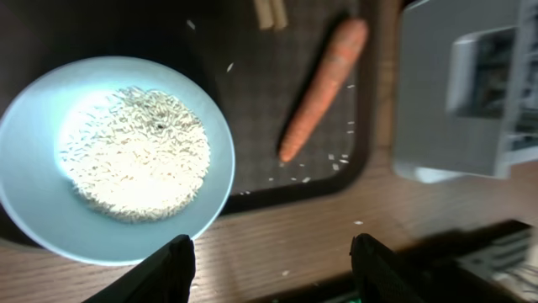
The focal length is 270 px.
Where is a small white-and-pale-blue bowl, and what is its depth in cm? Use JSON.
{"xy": [76, 231], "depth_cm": 16.2}
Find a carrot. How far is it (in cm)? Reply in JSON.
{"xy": [350, 36], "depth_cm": 21.2}
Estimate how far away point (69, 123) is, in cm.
17.5
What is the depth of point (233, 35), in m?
0.203
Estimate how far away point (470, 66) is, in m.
0.217
